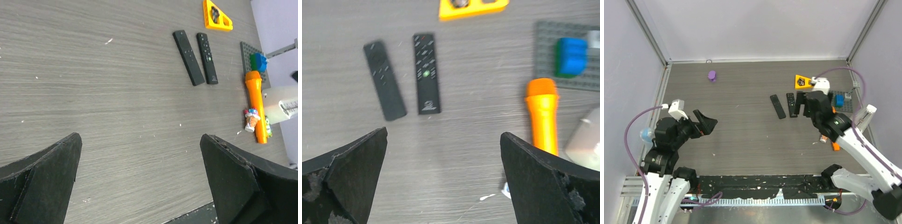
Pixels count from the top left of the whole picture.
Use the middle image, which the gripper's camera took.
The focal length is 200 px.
TCP approach distance the longer black remote @ [384, 80] = 19 cm
the grey studded baseplate @ [547, 51] fingertip range = 32 cm
jaw tip to the shorter black remote @ [427, 73] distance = 23 cm
